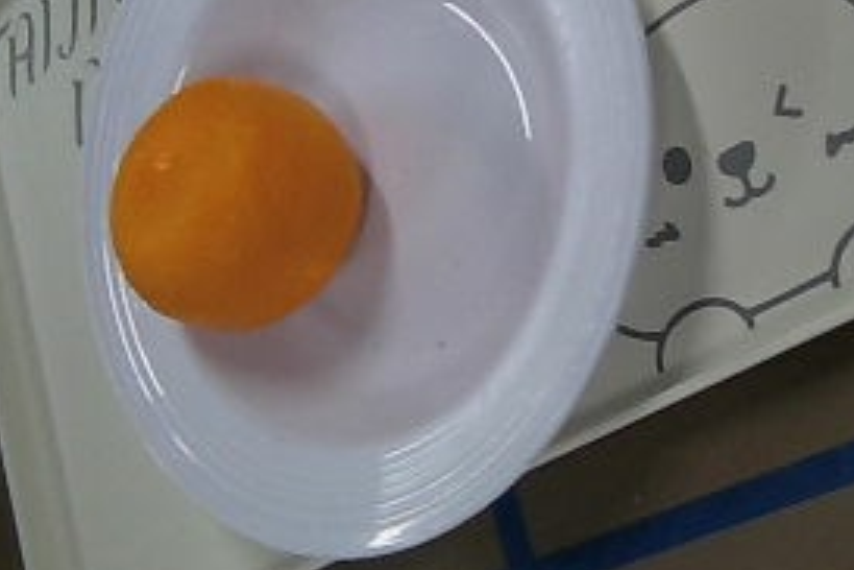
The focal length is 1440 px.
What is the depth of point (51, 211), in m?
0.55
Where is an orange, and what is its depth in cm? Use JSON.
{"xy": [236, 214], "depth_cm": 41.7}
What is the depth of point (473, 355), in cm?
42.6
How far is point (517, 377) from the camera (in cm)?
41.3
